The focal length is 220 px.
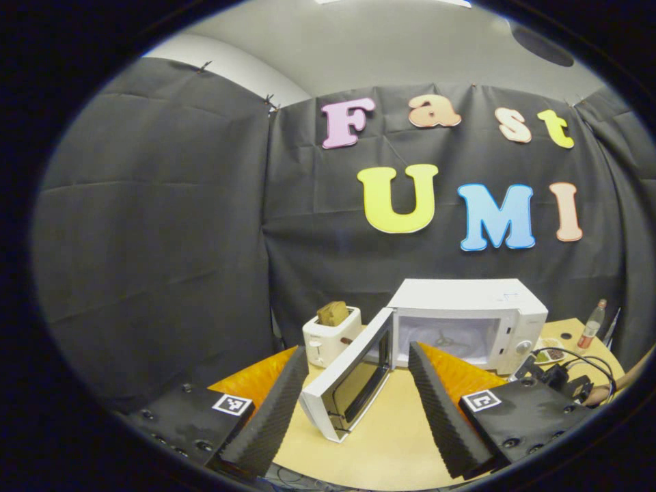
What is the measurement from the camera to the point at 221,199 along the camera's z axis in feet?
2.83

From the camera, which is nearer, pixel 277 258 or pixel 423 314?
pixel 423 314

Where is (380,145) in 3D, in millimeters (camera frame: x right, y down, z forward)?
(233, -539, 903)

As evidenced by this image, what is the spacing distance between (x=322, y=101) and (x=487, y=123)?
0.91 m

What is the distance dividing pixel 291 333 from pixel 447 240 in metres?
0.97

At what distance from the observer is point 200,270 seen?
0.76 m

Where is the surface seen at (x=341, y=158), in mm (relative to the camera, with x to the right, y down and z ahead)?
(53, -473, 969)

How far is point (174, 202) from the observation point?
2.223 ft

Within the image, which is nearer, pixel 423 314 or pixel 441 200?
pixel 423 314

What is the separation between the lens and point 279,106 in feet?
3.86

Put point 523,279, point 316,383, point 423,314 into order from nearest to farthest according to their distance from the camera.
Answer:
point 316,383 < point 423,314 < point 523,279

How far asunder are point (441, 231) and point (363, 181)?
1.391 ft

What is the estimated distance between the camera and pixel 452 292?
21.99 inches

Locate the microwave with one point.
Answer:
(472, 321)

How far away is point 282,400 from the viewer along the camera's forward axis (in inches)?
3.17

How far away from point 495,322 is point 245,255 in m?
1.01

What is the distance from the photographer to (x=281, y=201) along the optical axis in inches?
41.77

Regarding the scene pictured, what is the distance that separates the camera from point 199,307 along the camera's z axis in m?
0.73
